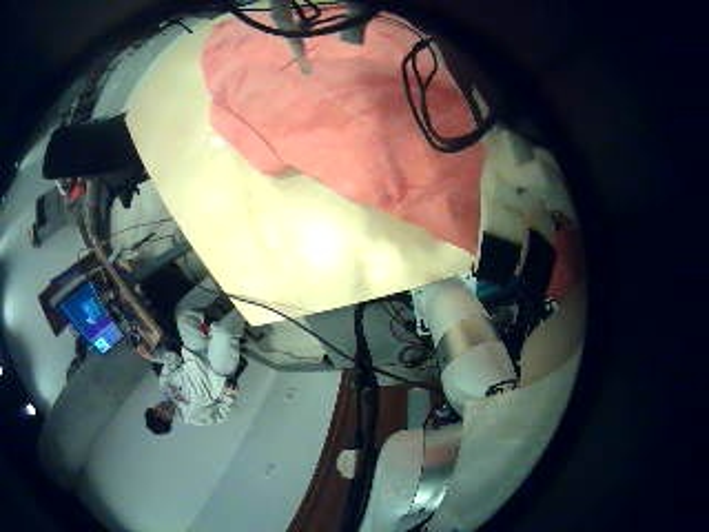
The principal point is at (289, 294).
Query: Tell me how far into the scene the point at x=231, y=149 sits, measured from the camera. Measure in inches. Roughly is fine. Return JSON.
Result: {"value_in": 8}
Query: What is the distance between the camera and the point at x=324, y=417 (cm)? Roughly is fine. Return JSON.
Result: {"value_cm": 123}
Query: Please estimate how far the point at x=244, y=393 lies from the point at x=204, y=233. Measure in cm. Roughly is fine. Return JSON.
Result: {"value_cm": 198}
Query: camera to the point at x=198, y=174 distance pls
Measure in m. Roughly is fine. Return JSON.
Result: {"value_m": 0.23}
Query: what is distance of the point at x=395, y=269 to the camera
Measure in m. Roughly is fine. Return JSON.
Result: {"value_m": 0.22}
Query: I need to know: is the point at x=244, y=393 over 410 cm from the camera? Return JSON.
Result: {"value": false}
